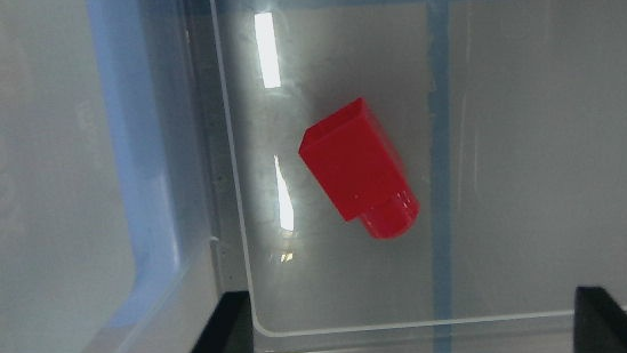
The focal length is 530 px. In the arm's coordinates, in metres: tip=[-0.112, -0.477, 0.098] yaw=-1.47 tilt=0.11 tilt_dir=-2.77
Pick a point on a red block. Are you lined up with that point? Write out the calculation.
Red block: at (348, 153)
Going straight down, the gripper lands at: (395, 218)
Gap right in the image ≈ -0.018 m
Gap up in the image ≈ 0.029 m
Image right, in the arm's axes = (cos(yaw), sin(yaw)) = (cos(-1.47), sin(-1.47)) = (0.101, -0.995)
Image up, in the arm's axes = (-sin(yaw), cos(yaw)) = (0.995, 0.101)
Move = gap right × image right + gap up × image up = -0.018 × (0.101, -0.995) + 0.029 × (0.995, 0.101) = (0.027, 0.021) m
Goal = tip + move = (-0.112, -0.477) + (0.027, 0.021) = (-0.085, -0.456) m
Distance to move = √(0.027² + 0.021²) = 0.034 m
Lined up (within 0.02 m)? 0.034 ≥ 0.02, so no
